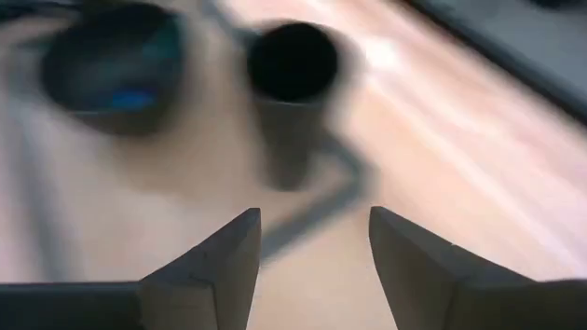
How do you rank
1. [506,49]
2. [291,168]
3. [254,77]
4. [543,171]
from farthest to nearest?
[506,49]
[543,171]
[291,168]
[254,77]

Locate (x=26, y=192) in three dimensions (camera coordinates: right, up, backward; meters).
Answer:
(-0.250, -0.026, -0.276)

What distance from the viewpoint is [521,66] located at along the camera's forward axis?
1.184 feet

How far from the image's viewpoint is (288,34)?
0.681ft

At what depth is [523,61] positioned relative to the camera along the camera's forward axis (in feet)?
1.196

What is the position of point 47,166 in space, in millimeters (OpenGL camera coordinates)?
(-243, -1, -291)

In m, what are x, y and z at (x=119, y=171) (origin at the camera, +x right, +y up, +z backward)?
(-0.169, -0.006, -0.290)

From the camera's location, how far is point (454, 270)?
0.203ft

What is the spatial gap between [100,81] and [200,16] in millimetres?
176

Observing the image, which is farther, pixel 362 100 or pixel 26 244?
pixel 362 100

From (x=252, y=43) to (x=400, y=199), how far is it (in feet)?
0.618

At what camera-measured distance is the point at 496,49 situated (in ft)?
1.232

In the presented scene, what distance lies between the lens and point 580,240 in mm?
265

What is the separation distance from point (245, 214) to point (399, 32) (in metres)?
0.403

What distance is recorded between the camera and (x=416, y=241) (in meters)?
0.076

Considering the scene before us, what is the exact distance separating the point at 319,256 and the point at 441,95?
0.239 m

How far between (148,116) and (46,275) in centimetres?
15.3

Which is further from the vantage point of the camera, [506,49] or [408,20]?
[408,20]

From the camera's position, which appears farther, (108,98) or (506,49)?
(506,49)

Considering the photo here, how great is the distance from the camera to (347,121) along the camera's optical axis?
0.328m

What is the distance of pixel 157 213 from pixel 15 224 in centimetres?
12.4

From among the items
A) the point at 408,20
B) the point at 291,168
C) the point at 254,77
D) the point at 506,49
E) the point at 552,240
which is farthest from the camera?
the point at 408,20

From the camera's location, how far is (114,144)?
0.306 meters
